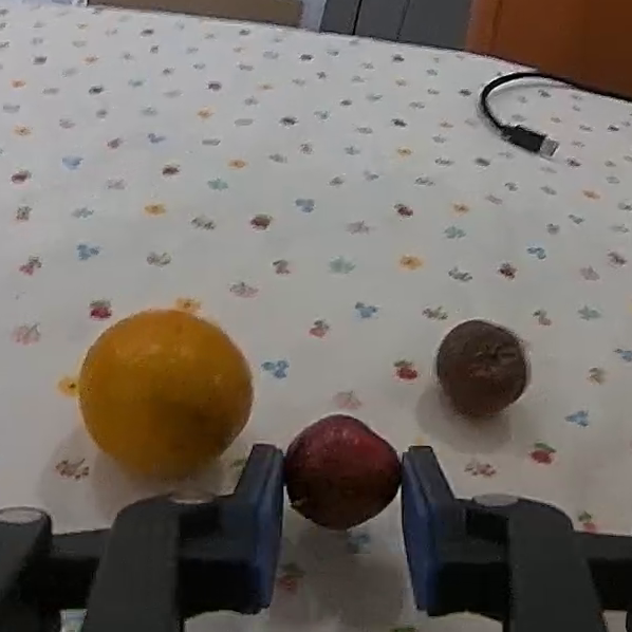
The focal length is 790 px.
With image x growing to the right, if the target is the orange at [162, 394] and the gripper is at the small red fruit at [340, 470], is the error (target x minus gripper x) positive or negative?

Negative.

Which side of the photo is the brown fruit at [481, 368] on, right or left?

Right.

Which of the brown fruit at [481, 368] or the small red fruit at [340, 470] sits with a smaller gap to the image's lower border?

The small red fruit.

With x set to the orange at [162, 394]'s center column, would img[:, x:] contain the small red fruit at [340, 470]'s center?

Yes.

